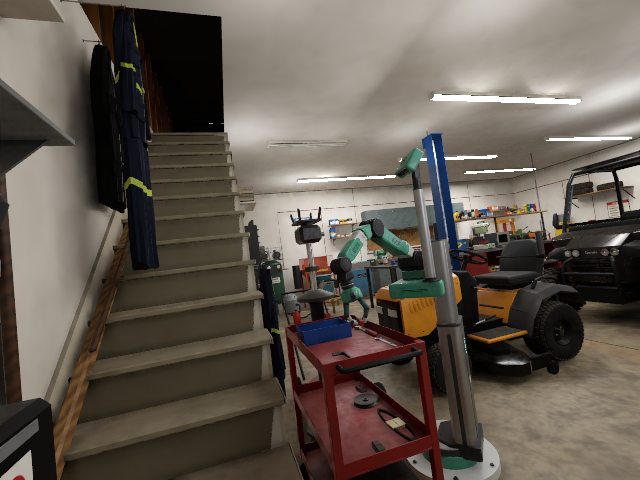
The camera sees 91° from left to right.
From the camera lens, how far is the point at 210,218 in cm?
241.8

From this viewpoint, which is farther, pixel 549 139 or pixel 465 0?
pixel 549 139

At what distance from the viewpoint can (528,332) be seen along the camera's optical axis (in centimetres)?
267.2

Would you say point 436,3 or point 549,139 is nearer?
point 436,3

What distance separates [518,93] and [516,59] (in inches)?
37.65

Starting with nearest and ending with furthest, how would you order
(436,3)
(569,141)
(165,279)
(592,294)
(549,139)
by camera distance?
(165,279)
(436,3)
(592,294)
(549,139)
(569,141)

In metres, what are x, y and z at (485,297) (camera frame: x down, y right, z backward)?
(0.591, 1.702, -3.212)

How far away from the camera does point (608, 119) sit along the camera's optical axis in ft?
18.05

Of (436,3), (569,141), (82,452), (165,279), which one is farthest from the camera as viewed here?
(569,141)

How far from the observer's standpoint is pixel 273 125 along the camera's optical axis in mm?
4032

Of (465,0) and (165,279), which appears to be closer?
(165,279)

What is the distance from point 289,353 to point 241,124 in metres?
3.09

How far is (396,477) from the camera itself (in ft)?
3.90

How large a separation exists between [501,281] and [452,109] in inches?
98.77

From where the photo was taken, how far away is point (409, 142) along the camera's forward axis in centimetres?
537.7

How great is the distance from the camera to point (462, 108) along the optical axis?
167.37 inches

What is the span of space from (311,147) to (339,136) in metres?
0.54

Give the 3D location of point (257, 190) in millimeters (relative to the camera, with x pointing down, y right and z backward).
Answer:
(-1181, -1492, -7452)

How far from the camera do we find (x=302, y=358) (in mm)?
3754

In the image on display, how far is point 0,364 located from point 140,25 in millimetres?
4275

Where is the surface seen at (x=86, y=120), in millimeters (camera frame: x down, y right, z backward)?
(-710, -1387, -1854)

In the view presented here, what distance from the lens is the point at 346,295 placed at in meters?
1.33

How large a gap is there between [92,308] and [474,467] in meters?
2.10
